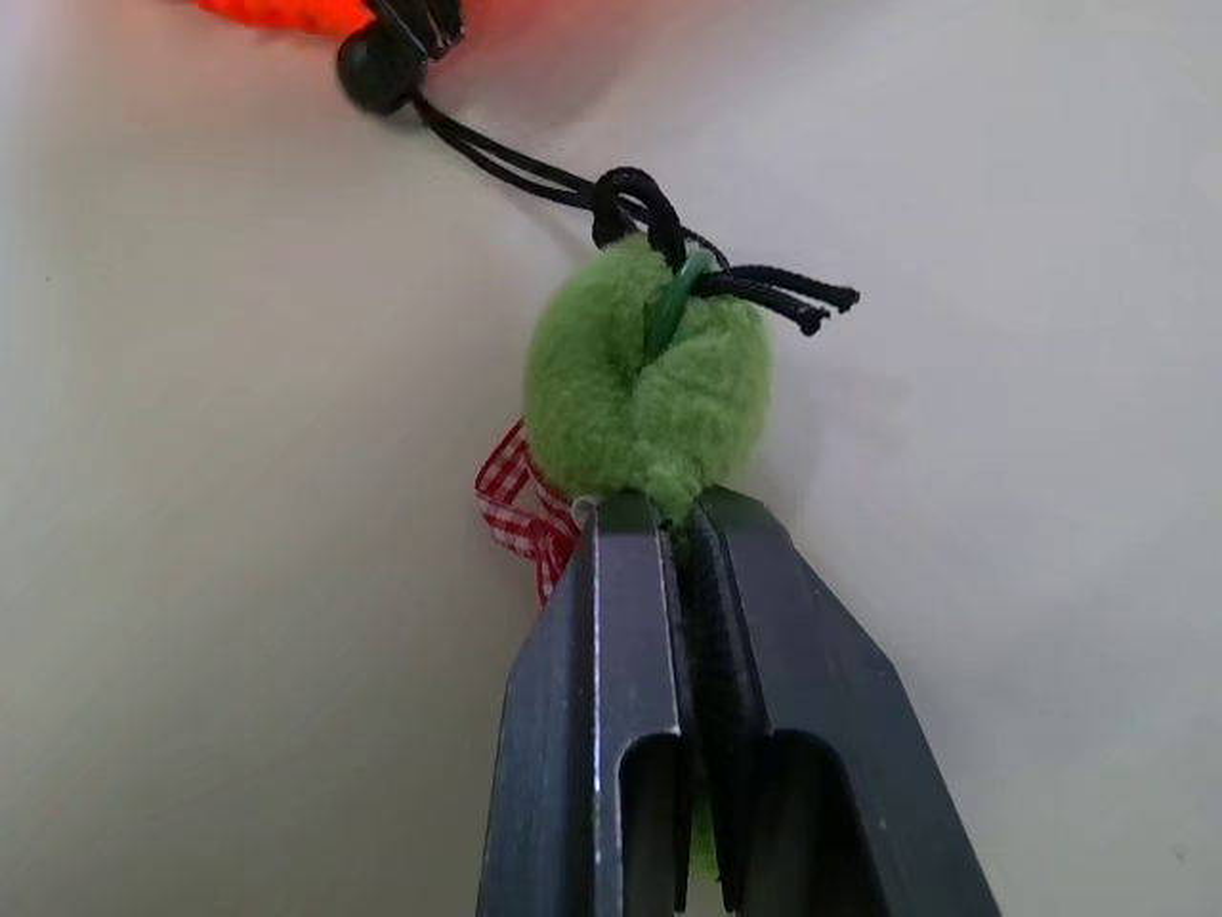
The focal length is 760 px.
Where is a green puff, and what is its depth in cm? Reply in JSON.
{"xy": [663, 428], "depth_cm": 9.3}
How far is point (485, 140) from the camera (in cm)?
14.3
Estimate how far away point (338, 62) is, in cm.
13.9
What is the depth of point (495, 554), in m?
0.111
